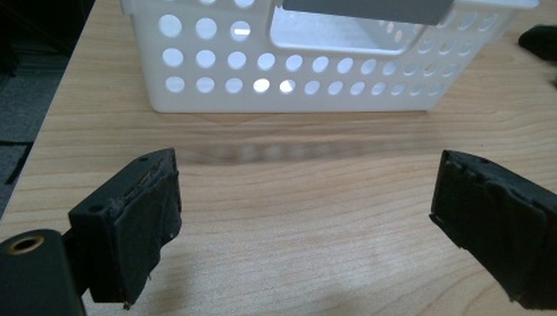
Prompt: Depth reading at the spot at (x=296, y=251)?
Response: 0.125m.

Prompt: Depth reading at the spot at (x=427, y=141)?
Response: 0.191m.

Prompt: Depth reading at the spot at (x=364, y=278)?
Response: 0.122m.

Prompt: Depth reading at the spot at (x=524, y=282)?
Response: 0.065m.

Prompt: Depth reading at the spot at (x=458, y=190)?
Response: 0.083m.

Prompt: Depth reading at the spot at (x=228, y=47)?
Response: 0.141m.

